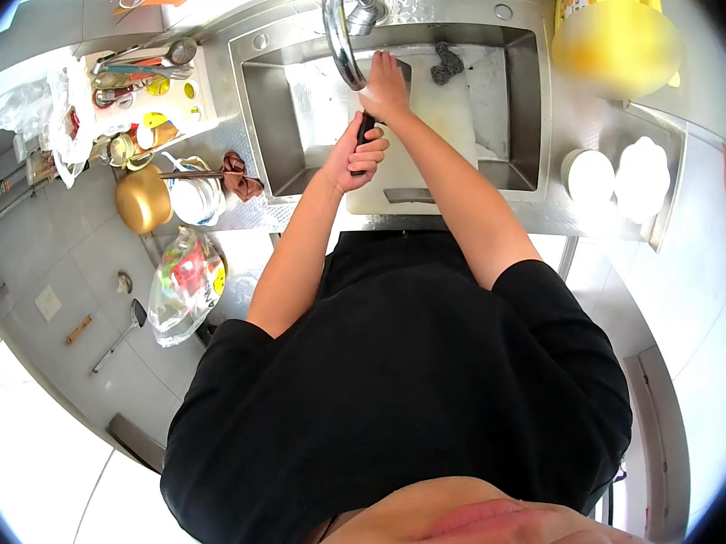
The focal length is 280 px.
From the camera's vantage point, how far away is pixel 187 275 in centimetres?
70.0

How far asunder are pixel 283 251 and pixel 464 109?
0.508 meters

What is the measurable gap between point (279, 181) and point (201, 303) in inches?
18.05

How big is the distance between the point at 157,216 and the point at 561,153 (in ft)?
3.673

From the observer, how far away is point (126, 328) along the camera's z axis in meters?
0.701

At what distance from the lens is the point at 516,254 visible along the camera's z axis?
0.982 feet

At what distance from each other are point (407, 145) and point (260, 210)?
0.447m

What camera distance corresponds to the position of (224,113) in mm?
540

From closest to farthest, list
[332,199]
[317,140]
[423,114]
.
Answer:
[332,199] < [423,114] < [317,140]

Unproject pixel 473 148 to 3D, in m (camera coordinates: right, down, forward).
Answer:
(0.242, -0.267, 0.533)

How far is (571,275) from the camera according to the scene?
31.651ft

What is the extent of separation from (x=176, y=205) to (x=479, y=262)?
74.9 cm

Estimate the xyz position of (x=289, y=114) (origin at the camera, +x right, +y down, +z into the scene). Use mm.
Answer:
(-208, -457, 698)

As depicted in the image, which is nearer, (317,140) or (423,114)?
(423,114)

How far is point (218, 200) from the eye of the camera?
26.20 inches

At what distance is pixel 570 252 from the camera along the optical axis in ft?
4.182

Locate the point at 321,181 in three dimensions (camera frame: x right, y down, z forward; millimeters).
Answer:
(-67, -148, 441)

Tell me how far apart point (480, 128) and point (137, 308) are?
128.9 cm

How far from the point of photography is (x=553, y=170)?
47.1cm

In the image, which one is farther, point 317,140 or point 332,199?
point 317,140

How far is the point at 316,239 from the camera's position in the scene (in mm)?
432

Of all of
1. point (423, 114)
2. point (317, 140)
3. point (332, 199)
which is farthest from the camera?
point (317, 140)
